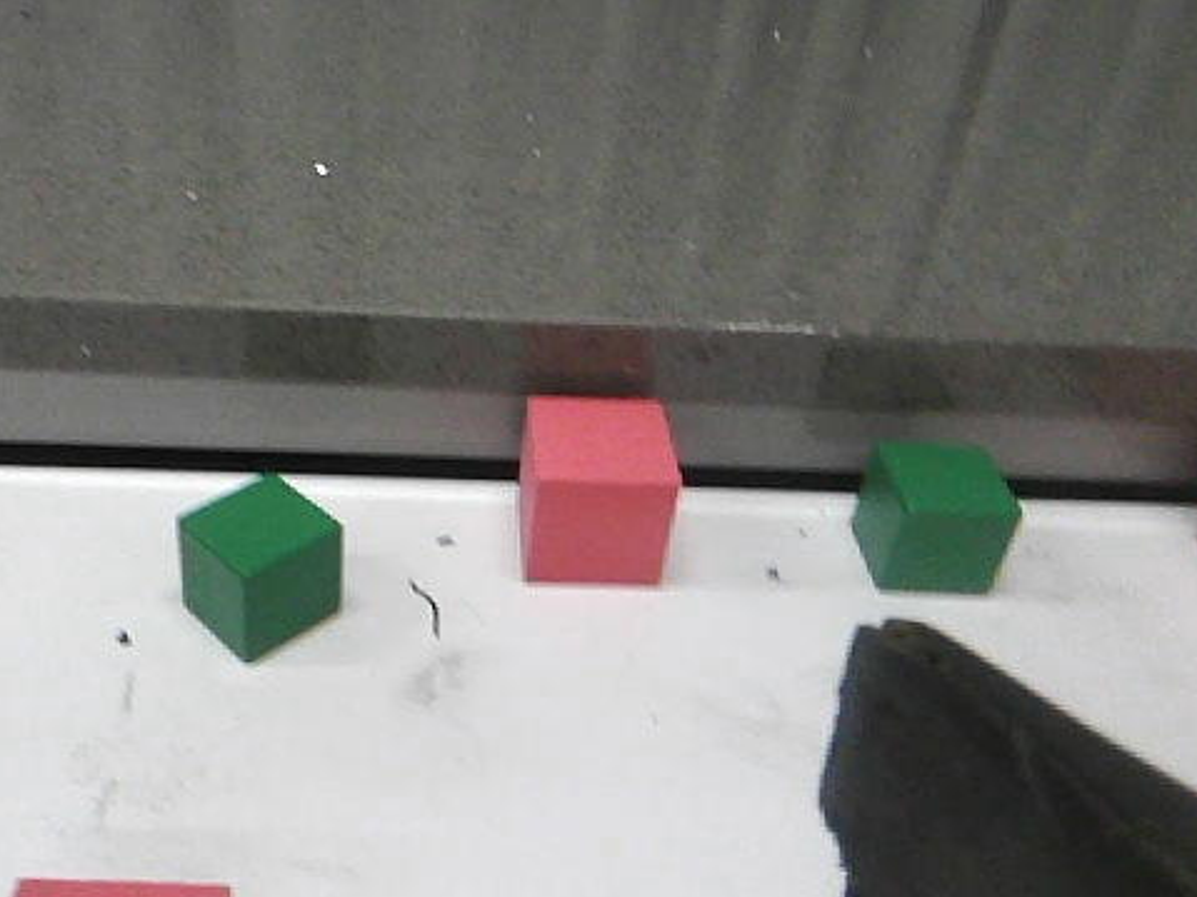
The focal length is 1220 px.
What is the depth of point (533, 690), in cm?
48.1
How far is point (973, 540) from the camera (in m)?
0.514
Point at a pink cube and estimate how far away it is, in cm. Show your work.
Position in the image: (600, 470)
Edges: (597, 580), (603, 400)
Size in the image = √((603 - 597)² + (580 - 400)²) = 180 px
True size ≈ 7.8 cm
Depth = focal length × true size / size in the image = 1220 × 7.8 / 180 = 52.9 cm
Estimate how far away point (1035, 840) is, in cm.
8.0
